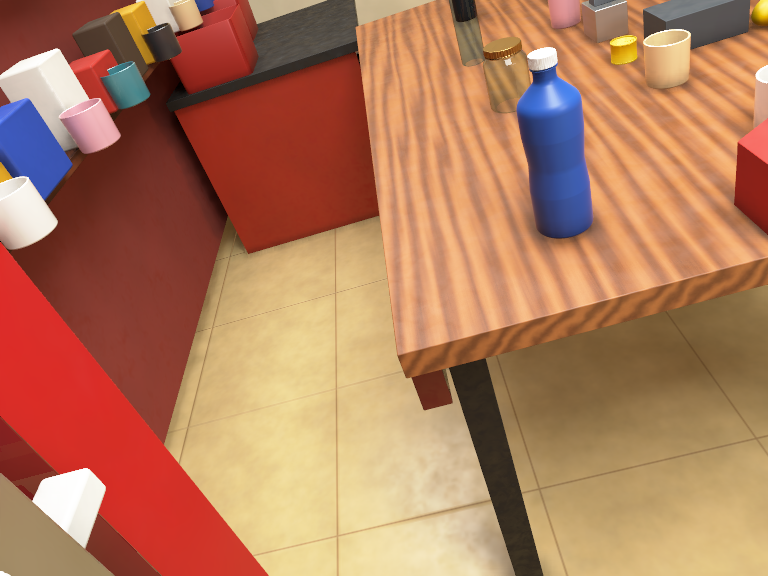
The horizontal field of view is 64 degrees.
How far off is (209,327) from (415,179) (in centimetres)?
161.3

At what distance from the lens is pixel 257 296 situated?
2671 mm

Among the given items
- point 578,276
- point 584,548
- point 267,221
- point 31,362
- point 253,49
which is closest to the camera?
point 31,362

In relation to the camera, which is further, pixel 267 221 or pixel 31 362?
pixel 267 221

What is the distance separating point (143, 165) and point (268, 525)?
1.45 metres

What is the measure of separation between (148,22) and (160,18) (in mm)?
355

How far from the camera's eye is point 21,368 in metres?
0.22

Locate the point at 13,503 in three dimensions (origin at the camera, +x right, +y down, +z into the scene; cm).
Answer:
(-8.4, 4.9, 13.7)

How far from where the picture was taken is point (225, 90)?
2497mm

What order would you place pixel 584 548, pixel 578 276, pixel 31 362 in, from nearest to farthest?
pixel 31 362 → pixel 578 276 → pixel 584 548

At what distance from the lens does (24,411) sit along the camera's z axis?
21.9 centimetres

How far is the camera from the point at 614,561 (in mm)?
1382

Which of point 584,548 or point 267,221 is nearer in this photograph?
point 584,548

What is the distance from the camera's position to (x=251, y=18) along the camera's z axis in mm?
3037

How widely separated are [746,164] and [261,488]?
153.5 centimetres

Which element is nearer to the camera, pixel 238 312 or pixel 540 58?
pixel 540 58

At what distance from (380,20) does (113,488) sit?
237.5cm

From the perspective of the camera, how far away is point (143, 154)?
2.39m

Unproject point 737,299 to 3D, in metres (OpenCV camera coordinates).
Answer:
(1.089, 0.035, 1.875)

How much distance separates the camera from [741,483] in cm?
143.6

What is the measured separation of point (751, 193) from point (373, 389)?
4.542ft

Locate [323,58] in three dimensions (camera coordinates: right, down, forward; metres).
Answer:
(-0.243, -0.923, 2.449)

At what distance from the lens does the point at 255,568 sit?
1.200 feet
